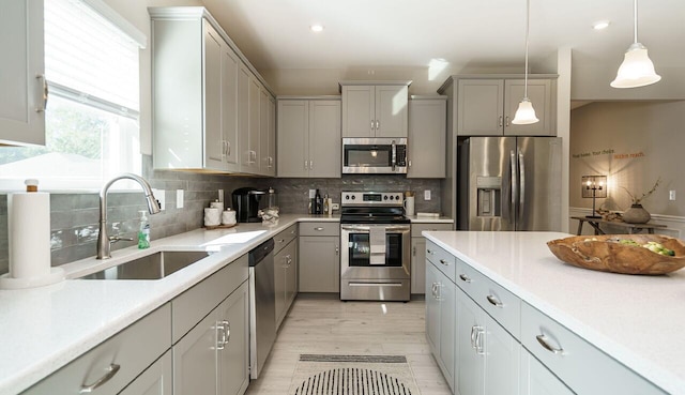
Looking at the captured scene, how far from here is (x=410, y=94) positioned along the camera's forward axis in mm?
4203

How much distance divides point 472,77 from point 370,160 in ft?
4.56

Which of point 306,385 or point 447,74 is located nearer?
point 306,385

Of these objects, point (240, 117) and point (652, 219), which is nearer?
point (240, 117)

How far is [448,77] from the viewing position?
3873 mm

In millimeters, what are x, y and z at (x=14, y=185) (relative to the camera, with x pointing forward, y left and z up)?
(1272, 1241, 45)

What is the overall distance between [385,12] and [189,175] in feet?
6.81

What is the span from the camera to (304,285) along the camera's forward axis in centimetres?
367

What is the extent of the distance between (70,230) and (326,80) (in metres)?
3.35

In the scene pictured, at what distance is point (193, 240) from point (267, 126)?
182 cm

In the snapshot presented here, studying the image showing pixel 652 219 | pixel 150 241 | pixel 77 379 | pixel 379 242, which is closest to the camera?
pixel 77 379

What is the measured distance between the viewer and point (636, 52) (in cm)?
147

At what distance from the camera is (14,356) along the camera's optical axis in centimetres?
63

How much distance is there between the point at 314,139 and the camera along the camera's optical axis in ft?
13.1

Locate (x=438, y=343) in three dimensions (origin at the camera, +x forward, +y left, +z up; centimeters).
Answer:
(218, -62, -94)

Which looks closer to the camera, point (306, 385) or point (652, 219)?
point (306, 385)

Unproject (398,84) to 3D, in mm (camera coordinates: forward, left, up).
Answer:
(3771, -630, 1272)

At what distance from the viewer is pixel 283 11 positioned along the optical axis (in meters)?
2.80

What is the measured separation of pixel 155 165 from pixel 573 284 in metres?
2.21

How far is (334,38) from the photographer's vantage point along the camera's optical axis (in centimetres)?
332

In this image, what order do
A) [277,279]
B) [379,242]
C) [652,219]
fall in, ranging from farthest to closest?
[652,219] → [379,242] → [277,279]

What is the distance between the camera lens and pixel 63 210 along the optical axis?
1438mm

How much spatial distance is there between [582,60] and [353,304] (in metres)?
3.80
